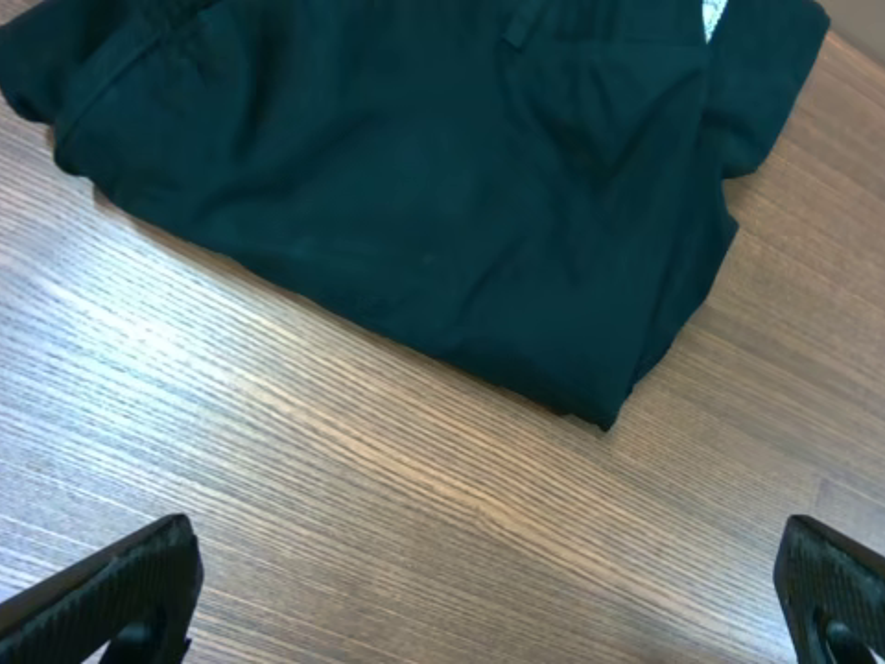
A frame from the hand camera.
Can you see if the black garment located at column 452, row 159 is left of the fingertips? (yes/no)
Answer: Yes
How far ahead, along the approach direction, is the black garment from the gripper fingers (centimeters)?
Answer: 18.5 cm
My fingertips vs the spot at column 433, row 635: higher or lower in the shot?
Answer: Higher
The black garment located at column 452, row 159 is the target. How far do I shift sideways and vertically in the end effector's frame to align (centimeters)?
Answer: 1.6 cm left, then 2.8 cm up
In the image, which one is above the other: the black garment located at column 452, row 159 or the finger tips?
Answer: The black garment located at column 452, row 159
